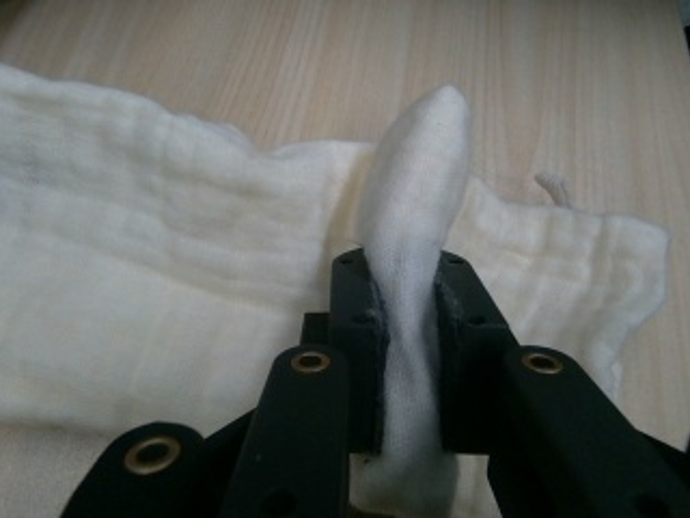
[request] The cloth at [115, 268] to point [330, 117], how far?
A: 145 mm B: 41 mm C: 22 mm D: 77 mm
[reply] D: 77 mm
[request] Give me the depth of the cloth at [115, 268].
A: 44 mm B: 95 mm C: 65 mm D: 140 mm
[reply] B: 95 mm
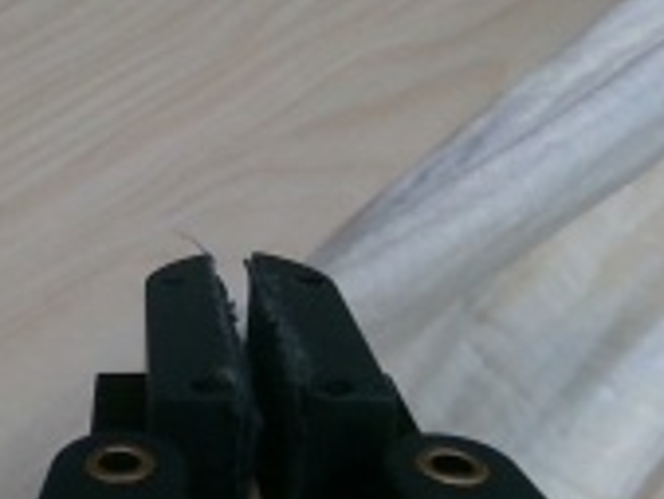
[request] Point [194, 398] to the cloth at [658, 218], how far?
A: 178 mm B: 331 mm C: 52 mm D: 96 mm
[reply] A: 178 mm
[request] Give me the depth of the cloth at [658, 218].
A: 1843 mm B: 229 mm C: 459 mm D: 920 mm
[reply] B: 229 mm
